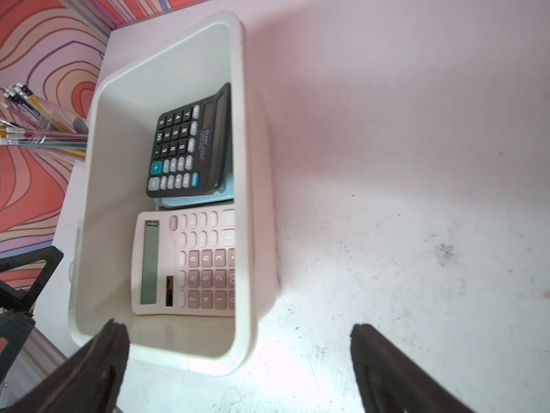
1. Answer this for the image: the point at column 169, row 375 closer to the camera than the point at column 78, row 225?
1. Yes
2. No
2. No
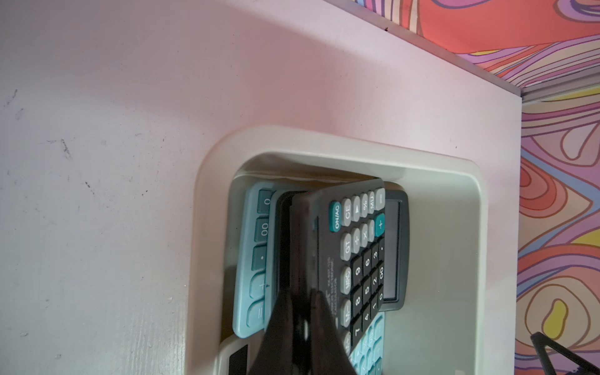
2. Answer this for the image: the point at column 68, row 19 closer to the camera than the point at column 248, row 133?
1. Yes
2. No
2. No
